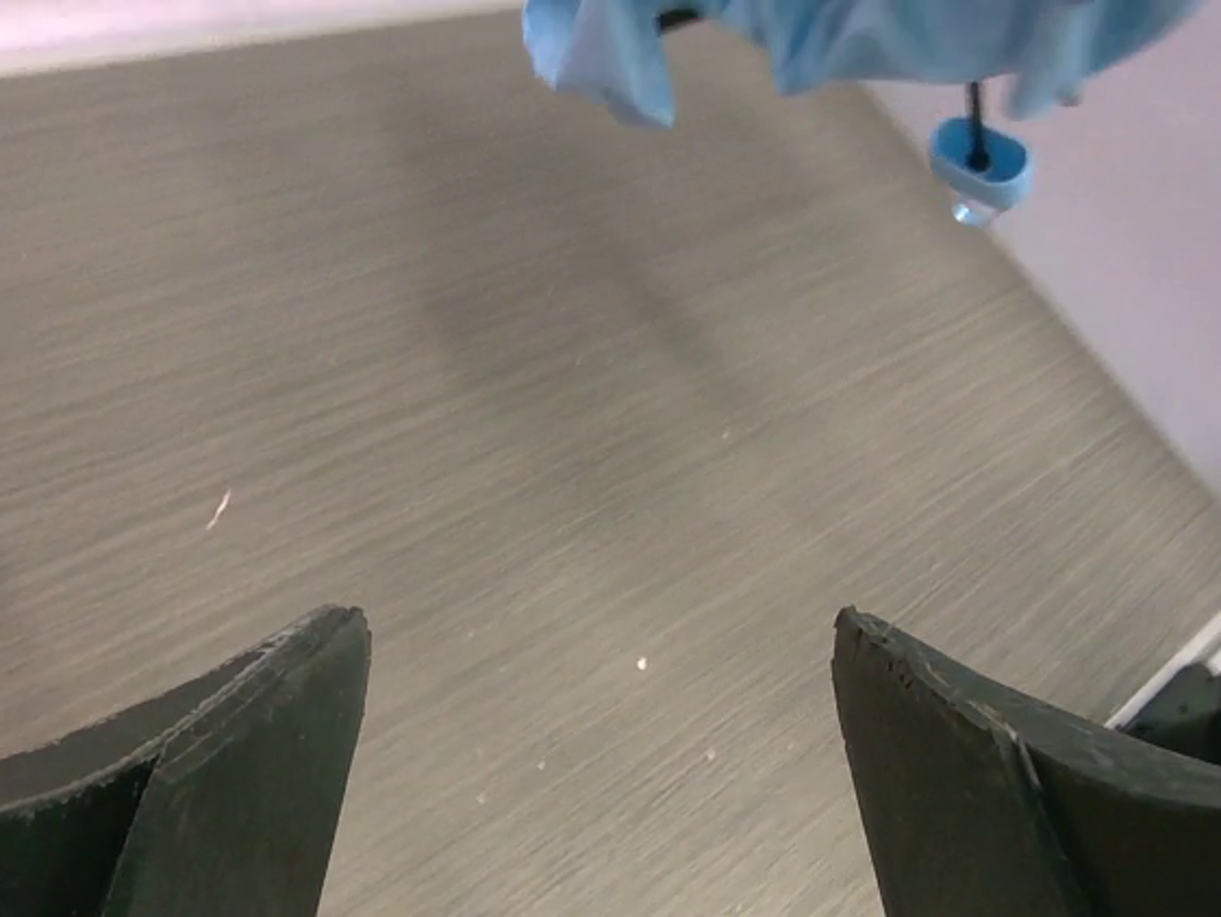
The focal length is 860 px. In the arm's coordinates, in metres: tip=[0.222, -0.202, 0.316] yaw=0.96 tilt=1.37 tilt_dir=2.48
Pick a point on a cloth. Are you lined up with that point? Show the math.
Cloth: pixel (943, 38)
Where the gripper would land, going straight down: (431, 850)
Offset right in the image ≈ 0.136 m
Offset up in the image ≈ 0.259 m
Image right, in the arm's axes = (cos(yaw), sin(yaw)) = (cos(0.96), sin(0.96)) = (0.574, 0.819)
Image up, in the arm's axes = (-sin(yaw), cos(yaw)) = (-0.819, 0.574)
Move = offset right × image right + offset up × image up = 0.136 × (0.574, 0.819) + 0.259 × (-0.819, 0.574) = (-0.134, 0.260) m
Goal = tip + move = (0.222, -0.202) + (-0.134, 0.260) = (0.088, 0.058) m
Distance to move = √((-0.134)² + 0.260²) = 0.292 m
Lined up (within 0.02 m)? 0.292 ≥ 0.02, so no
